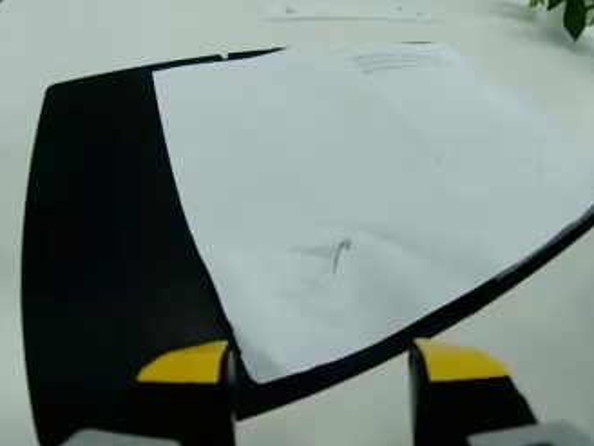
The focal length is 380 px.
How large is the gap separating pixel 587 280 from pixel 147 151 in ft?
1.13

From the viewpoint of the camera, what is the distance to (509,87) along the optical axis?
407mm

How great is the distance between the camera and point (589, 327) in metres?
0.20

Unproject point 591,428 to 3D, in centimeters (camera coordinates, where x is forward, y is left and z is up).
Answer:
(15.3, -17.1, -13.3)

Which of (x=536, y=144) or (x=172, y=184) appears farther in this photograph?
(x=536, y=144)

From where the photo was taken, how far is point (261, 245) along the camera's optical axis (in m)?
0.22

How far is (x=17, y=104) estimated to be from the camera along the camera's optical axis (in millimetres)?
279

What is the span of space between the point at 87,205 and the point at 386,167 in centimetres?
20.8

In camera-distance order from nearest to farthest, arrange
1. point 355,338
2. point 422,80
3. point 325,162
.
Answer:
point 355,338, point 325,162, point 422,80

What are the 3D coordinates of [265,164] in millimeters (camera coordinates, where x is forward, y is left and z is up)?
(260, 22, 40)

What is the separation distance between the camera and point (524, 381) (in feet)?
0.58

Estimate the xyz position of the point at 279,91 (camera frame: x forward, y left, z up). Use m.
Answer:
(0.319, 0.016, 0.114)

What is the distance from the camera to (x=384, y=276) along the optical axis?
0.690 ft

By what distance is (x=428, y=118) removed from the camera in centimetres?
31.1

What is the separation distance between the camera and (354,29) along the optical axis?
451 mm

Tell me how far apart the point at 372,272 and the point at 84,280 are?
163mm

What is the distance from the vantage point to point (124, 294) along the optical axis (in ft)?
0.62

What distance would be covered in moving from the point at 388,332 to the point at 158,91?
26.7cm

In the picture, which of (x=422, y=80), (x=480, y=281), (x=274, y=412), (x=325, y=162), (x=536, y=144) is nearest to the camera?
(x=274, y=412)

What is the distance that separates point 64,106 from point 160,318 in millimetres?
225

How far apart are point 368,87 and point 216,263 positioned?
22.2cm

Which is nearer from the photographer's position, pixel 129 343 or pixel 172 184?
pixel 129 343

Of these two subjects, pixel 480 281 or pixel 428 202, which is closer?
pixel 480 281
